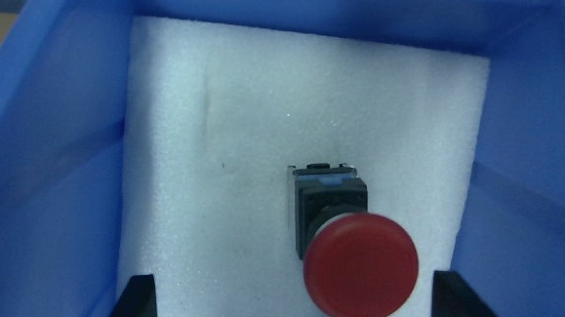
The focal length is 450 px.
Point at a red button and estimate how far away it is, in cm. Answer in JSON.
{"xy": [360, 271], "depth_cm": 14.7}
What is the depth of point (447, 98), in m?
0.217
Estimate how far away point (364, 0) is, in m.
0.187
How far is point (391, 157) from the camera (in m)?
0.221
